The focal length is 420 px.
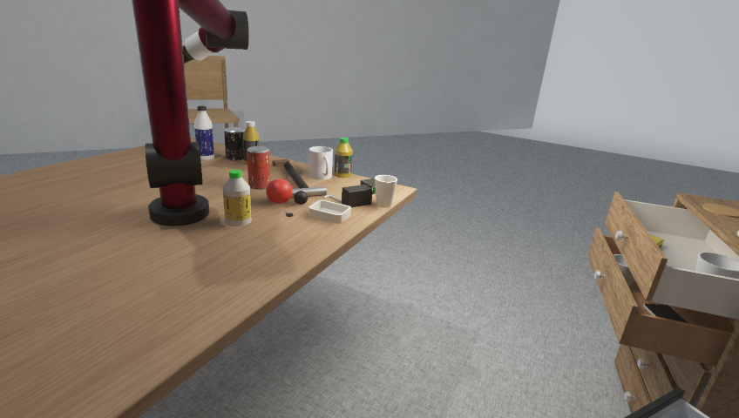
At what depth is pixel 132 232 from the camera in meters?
0.988

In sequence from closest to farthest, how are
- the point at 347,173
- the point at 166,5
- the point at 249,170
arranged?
the point at 166,5 < the point at 249,170 < the point at 347,173

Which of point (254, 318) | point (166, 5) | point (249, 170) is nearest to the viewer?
point (254, 318)

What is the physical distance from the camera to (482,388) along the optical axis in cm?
142.9

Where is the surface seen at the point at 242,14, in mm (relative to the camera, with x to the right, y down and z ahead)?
(-371, -571, 1233)

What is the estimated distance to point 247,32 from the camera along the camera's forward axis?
4.050 feet

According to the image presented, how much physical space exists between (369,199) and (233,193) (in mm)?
398

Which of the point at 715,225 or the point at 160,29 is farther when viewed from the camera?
the point at 715,225

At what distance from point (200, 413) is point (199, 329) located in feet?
2.431

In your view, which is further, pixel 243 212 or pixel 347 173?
pixel 347 173

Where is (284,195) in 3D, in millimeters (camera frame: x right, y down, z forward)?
(-238, -38, 1178)

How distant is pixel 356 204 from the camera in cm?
122.3

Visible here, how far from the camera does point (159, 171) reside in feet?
3.216

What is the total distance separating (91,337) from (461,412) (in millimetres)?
1085

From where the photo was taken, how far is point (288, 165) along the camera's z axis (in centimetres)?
147.2

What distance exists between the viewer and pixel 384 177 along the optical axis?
1255 mm

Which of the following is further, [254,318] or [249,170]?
[249,170]

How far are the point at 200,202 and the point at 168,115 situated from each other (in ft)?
0.817

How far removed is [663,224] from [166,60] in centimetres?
148.3

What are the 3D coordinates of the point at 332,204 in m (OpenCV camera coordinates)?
(-0.104, -0.013, 1.179)

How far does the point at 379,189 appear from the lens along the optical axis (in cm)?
121.4

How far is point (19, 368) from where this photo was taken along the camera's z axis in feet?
1.939

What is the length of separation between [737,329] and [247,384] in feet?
4.357
